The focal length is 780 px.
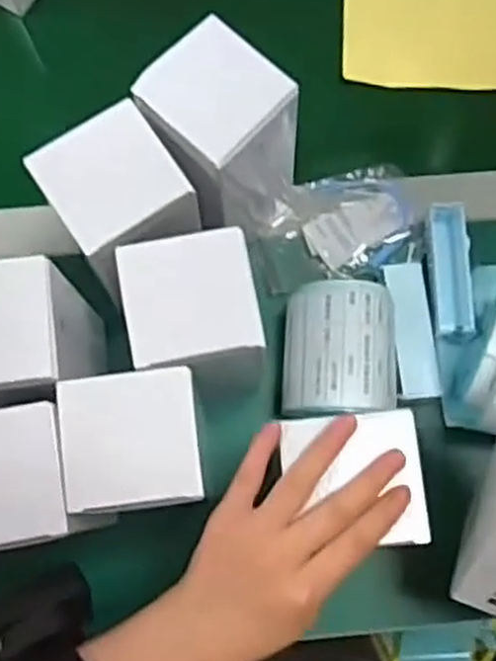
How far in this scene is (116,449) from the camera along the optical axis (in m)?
0.412

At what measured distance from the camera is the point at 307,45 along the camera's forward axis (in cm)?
81.7

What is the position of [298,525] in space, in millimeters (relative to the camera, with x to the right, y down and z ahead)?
(26, 100, 393)

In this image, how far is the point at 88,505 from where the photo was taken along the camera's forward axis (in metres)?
0.404

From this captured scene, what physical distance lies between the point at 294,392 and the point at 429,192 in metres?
0.201

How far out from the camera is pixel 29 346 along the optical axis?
1.395 ft

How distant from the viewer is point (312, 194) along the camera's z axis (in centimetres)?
61.7

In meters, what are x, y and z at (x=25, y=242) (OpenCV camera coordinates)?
(-0.203, -0.079, 0.720)

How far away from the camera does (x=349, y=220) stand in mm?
602

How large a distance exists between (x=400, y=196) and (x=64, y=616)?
389mm

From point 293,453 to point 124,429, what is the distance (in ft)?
0.297

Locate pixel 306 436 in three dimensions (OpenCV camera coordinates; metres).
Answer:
(0.031, 0.056, 0.409)

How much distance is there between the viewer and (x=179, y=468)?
0.408 metres

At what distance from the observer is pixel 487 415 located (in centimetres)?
50.8

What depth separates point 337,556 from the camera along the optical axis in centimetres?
38.5
